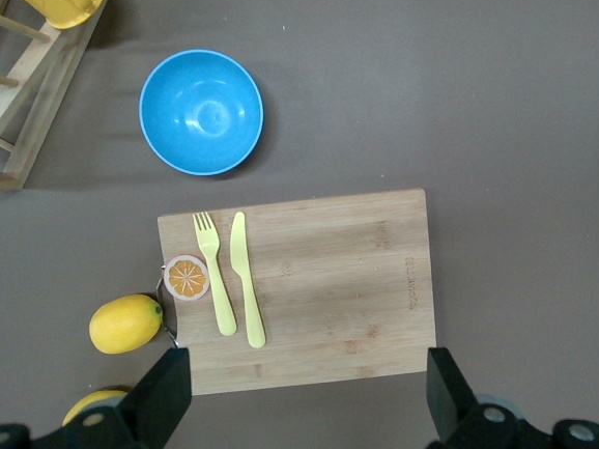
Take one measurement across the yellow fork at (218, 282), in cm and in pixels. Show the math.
Physical size ≈ 15.7 cm
Edges: (201, 213), (231, 335)
Apparent size = √((231 - 201)² + (335 - 213)²) = 126 px
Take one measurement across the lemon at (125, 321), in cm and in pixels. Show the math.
Physical size ≈ 6.4 cm
Edges: (116, 299), (136, 349)
Apparent size = √((136 - 116)² + (349 - 299)²) = 54 px
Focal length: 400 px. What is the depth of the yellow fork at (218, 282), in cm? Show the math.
Distance from the camera = focal length · physical size / apparent size = 400 · 15.7 / 126 = 49.8 cm
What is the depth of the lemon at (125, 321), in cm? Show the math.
Distance from the camera = focal length · physical size / apparent size = 400 · 6.4 / 54 = 47.4 cm
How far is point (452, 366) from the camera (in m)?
0.13
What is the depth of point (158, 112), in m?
0.45
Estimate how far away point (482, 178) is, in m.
0.51
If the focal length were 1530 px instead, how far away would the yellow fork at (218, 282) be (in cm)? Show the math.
Distance from the camera = focal length · physical size / apparent size = 1530 · 15.7 / 126 = 190.6 cm
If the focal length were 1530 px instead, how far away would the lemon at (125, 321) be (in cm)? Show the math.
Distance from the camera = focal length · physical size / apparent size = 1530 · 6.4 / 54 = 181.3 cm
